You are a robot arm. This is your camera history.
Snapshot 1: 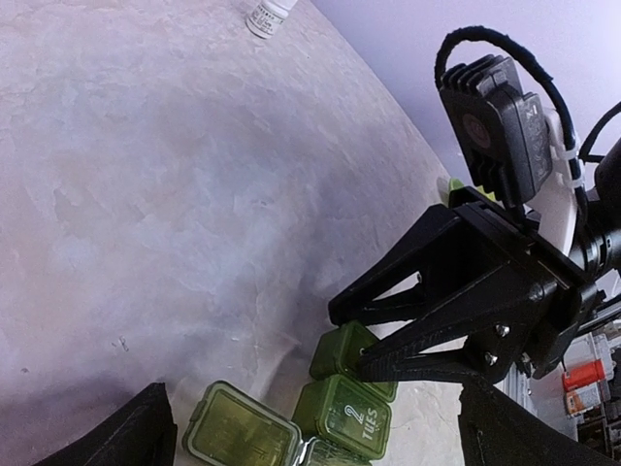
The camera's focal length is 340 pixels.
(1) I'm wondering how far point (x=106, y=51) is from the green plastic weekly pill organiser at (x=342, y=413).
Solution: 218 mm
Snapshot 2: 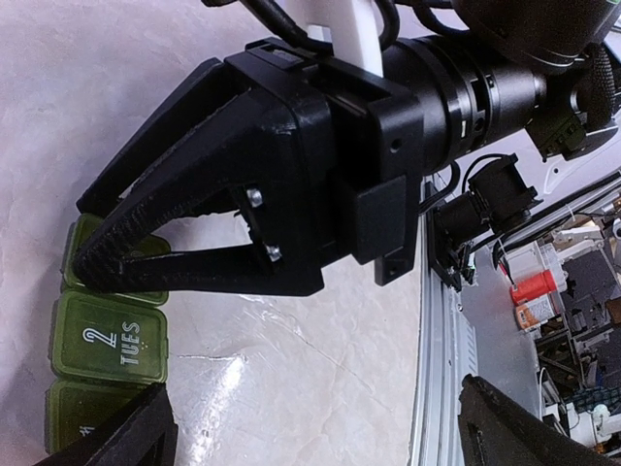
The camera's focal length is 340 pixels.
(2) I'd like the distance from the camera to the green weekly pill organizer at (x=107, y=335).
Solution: 94 mm
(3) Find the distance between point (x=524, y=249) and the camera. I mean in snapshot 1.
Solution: 132 mm
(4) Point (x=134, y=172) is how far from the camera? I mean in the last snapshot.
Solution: 115 mm
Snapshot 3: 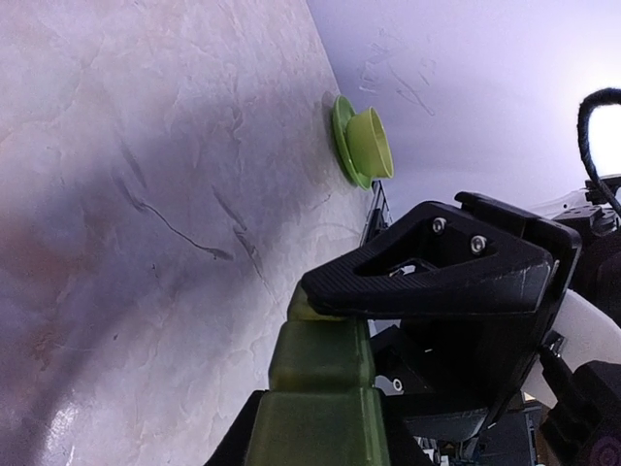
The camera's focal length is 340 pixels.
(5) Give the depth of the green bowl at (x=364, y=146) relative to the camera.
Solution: 454 mm
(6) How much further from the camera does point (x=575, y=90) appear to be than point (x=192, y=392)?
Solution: 343 mm
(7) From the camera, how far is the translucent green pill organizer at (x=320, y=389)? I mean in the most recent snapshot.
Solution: 73 mm
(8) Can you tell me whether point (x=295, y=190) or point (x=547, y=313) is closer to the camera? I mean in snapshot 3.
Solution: point (x=547, y=313)
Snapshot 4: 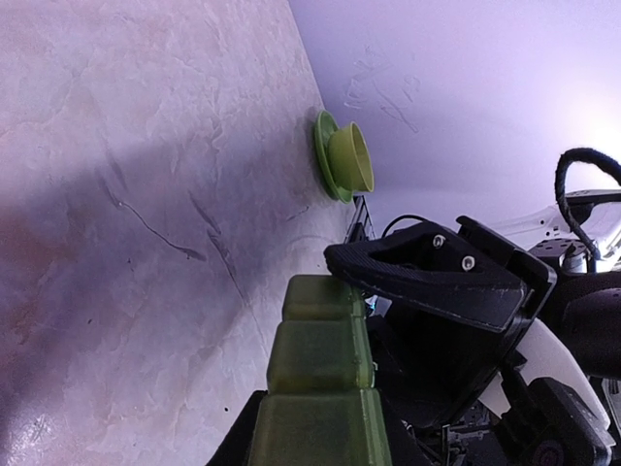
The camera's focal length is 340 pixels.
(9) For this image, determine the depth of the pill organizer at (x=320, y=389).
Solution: 68 mm
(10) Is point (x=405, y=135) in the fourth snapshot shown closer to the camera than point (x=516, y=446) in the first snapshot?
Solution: no
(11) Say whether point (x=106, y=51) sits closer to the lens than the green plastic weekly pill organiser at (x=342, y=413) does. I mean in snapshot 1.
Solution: no
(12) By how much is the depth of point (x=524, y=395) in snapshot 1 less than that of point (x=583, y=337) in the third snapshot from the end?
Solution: 1975 mm
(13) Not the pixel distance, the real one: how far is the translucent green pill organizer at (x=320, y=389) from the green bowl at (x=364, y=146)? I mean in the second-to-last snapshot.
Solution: 418 mm
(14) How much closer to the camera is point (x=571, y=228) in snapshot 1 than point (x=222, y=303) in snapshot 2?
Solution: 42 mm
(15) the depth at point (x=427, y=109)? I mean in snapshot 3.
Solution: 613 mm
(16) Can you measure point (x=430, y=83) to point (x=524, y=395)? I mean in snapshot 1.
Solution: 539 mm
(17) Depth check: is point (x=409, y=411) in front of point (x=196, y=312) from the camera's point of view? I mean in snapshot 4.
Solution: yes
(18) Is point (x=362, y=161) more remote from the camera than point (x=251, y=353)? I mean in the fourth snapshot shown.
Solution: yes
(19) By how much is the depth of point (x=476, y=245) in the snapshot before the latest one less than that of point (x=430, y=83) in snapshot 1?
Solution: 459 mm
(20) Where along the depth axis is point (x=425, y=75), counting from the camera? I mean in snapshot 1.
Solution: 567 mm
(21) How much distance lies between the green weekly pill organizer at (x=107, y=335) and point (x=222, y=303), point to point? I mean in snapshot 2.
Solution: 72 mm
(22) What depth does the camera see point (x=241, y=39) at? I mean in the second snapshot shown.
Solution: 310 mm
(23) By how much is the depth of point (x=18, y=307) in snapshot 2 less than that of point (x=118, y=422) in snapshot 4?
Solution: 35 mm
